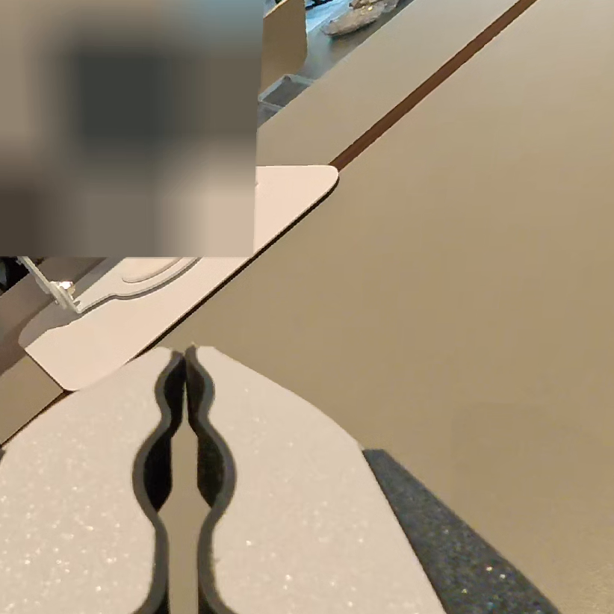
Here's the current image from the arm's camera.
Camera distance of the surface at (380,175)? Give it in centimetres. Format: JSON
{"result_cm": 39.3}
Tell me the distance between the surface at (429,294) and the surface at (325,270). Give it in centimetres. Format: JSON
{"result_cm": 7.0}
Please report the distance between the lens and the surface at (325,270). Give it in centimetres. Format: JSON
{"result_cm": 33.0}
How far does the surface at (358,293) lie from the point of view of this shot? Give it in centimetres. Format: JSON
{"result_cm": 30.0}
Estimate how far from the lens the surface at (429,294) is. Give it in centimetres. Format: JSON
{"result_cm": 27.6}
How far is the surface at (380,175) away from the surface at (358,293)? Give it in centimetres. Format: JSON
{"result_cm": 11.8}
